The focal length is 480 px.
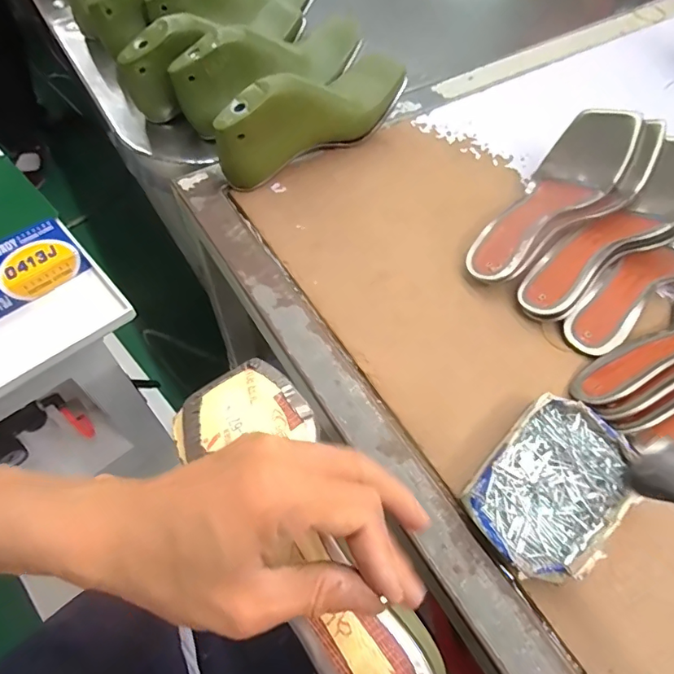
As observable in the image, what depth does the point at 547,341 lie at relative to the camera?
0.415m

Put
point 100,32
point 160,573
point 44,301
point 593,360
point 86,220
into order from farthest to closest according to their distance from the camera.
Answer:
point 86,220, point 100,32, point 44,301, point 593,360, point 160,573

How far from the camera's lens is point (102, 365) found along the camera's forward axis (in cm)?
62.0

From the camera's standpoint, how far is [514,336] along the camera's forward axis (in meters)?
0.418

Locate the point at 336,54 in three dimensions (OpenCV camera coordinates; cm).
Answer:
(0.0, -31.5, 53.8)

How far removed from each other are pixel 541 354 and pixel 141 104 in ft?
1.600

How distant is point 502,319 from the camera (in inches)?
16.75

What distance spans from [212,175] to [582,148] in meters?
0.377

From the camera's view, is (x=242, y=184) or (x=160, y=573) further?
(x=242, y=184)

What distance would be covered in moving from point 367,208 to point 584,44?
466 millimetres

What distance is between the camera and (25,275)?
511mm

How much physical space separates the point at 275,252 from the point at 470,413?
0.230 metres

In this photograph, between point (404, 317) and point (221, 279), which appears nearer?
point (404, 317)

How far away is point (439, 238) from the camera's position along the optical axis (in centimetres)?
46.5

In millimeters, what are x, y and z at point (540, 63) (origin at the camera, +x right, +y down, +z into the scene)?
(275, -368, 648)

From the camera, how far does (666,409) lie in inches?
13.55

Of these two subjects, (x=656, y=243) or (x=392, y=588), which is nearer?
(x=392, y=588)

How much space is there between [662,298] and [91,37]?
2.418 feet

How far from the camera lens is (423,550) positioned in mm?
322

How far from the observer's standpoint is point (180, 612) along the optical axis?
7.09 inches

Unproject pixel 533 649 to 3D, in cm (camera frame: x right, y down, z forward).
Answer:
(11.9, 18.9, 29.0)

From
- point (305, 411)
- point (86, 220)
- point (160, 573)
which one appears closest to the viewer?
point (160, 573)

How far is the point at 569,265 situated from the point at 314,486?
34.6 cm
